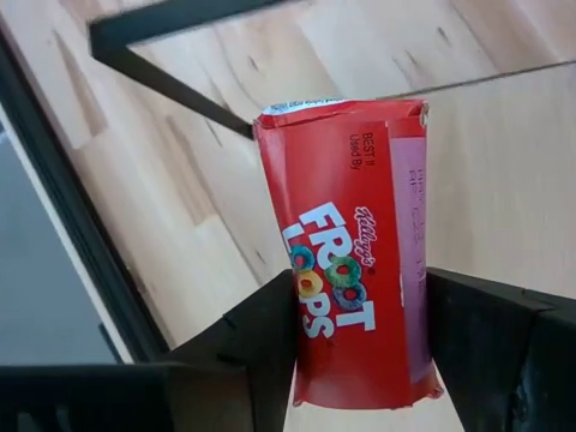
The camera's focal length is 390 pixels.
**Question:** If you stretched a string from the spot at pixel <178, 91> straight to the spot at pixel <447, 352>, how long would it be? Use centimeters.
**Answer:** approx 14.9 centimeters

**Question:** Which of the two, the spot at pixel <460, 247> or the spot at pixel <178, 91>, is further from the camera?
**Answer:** That would be the spot at pixel <460, 247>.

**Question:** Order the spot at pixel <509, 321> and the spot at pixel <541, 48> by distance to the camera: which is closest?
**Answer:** Should be the spot at pixel <509, 321>.

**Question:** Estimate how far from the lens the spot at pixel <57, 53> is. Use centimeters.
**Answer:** Around 37.6 centimeters.

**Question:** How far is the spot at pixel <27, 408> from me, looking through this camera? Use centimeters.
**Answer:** Close to 3.9 centimeters.

